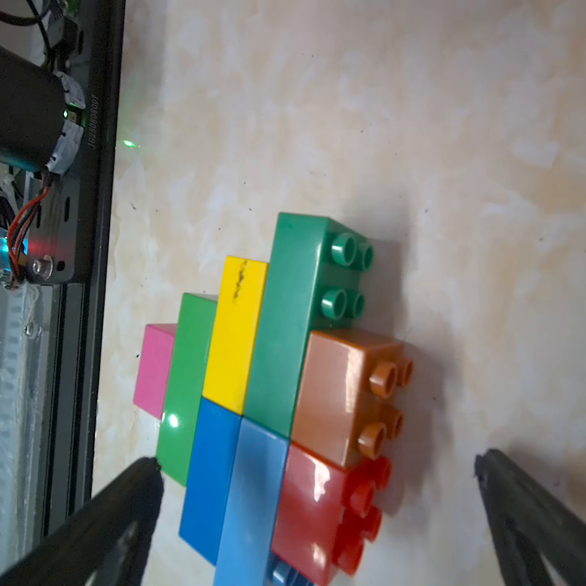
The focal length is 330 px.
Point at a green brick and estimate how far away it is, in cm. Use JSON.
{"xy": [309, 268], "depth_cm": 9.8}
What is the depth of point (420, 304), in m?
0.11
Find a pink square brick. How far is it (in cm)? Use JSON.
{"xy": [155, 360], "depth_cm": 12.9}
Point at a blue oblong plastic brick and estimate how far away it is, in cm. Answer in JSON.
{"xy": [217, 422], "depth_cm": 11.0}
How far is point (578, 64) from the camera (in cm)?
9.7
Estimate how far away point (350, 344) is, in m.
0.09
